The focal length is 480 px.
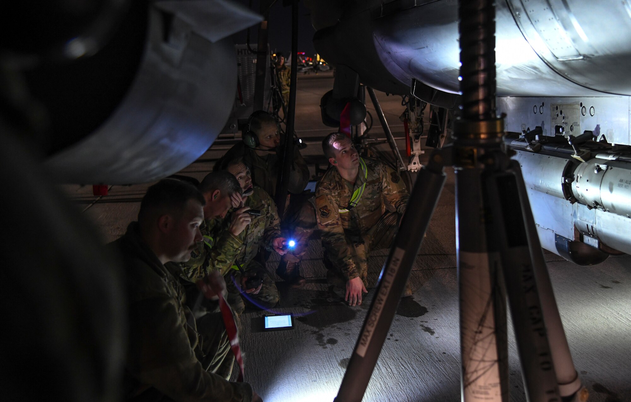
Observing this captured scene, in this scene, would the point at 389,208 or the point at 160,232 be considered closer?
the point at 160,232

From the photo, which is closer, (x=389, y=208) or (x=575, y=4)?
(x=575, y=4)

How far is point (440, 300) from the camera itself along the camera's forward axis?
3047 millimetres

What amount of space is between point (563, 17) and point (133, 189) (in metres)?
5.96

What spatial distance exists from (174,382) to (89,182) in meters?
0.82

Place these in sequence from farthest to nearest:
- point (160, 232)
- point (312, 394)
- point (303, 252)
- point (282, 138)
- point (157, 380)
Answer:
point (282, 138) > point (303, 252) > point (312, 394) > point (160, 232) > point (157, 380)

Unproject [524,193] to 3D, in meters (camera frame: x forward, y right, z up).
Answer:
(0.99, 0.43, 0.02)

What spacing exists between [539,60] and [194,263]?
1.91 metres

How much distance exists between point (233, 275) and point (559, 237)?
76.0 inches

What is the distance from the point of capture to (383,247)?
11.2 feet

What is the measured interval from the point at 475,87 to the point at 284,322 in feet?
7.20

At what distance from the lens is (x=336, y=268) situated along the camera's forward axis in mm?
3279

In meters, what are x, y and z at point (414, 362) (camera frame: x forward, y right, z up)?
(2.35, 0.49, -0.80)

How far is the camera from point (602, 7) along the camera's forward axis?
143cm

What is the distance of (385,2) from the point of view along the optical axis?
8.57 feet

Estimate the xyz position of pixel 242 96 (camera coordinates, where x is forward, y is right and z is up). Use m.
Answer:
(8.23, -1.27, 1.81)

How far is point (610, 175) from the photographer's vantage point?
6.88 ft

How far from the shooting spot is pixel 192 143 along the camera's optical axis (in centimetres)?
82

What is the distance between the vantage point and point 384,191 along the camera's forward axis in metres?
3.43

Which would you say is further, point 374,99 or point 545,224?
point 374,99

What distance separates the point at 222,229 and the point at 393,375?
1.28 m

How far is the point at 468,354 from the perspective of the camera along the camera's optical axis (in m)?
0.90

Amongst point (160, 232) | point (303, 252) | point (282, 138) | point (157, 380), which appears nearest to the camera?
point (157, 380)
